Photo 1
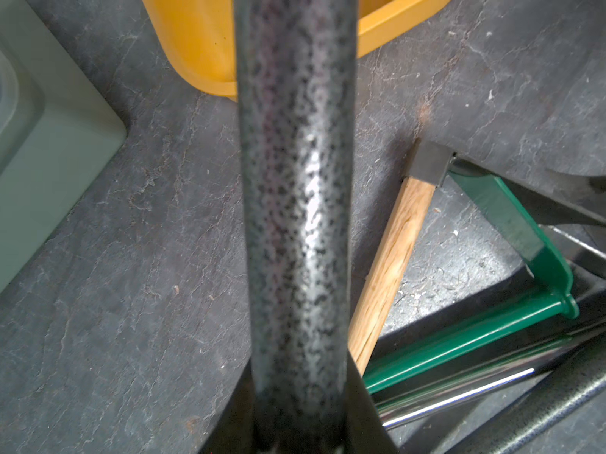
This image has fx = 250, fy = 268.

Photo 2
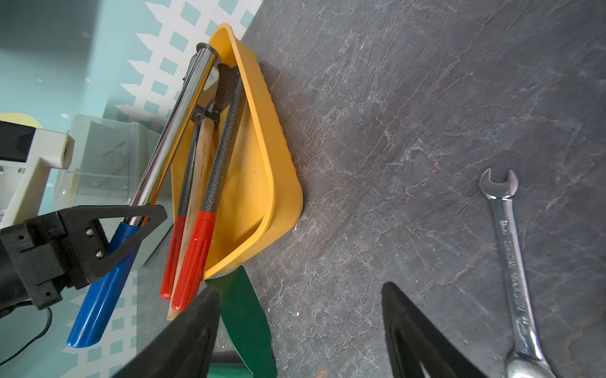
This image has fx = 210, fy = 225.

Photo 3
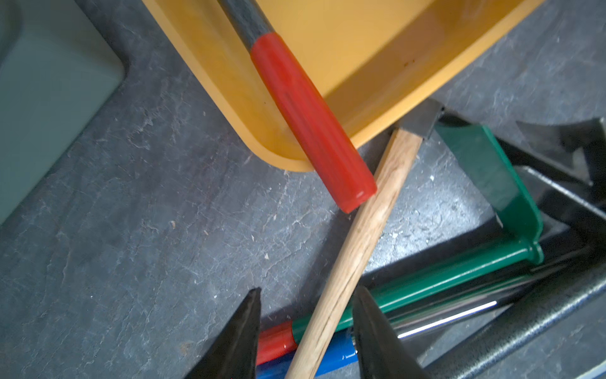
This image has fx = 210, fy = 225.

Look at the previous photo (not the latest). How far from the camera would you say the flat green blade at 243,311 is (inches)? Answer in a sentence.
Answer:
The range from the camera to the flat green blade at 243,311 is 10.9 inches.
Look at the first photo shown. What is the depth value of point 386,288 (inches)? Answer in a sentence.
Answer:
The camera sees point 386,288 at a depth of 8.2 inches.
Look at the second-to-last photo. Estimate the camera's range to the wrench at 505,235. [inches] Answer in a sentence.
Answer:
Seen from the camera, the wrench at 505,235 lies at a depth of 5.8 inches.
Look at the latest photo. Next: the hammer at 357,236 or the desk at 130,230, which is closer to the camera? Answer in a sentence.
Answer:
Comparing the hammer at 357,236 and the desk at 130,230, the smaller distance from the camera belongs to the hammer.
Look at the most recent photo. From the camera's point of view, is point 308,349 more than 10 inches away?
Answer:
nope
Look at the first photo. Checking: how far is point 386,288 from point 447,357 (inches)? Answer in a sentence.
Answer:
In the real scene, point 386,288 and point 447,357 are separated by 3.1 inches, point to point.
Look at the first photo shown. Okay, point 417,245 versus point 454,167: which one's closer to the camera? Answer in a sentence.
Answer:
For point 417,245 versus point 454,167, closer to the camera is point 454,167.
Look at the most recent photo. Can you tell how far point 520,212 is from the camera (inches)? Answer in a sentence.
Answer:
Point 520,212 appears at a camera distance of 6.5 inches.
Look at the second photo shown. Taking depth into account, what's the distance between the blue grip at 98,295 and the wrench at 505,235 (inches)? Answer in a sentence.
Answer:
Taking depth into account, the blue grip at 98,295 and the wrench at 505,235 are 13.9 inches apart.
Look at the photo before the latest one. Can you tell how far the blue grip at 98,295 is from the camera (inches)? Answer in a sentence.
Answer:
The camera depth at the blue grip at 98,295 is 8.2 inches.
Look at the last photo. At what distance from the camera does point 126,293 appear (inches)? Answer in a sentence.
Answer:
From where the picture was taken, point 126,293 is about 9.9 inches away.
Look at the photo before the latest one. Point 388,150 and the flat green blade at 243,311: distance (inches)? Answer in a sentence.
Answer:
Point 388,150 and the flat green blade at 243,311 are 10.1 inches apart.
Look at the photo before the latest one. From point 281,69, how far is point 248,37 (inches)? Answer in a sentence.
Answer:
The actual distance between point 281,69 and point 248,37 is close to 6.2 inches.
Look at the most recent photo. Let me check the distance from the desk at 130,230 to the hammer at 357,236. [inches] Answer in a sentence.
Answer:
A straight line from the desk at 130,230 to the hammer at 357,236 would be 10.0 inches long.
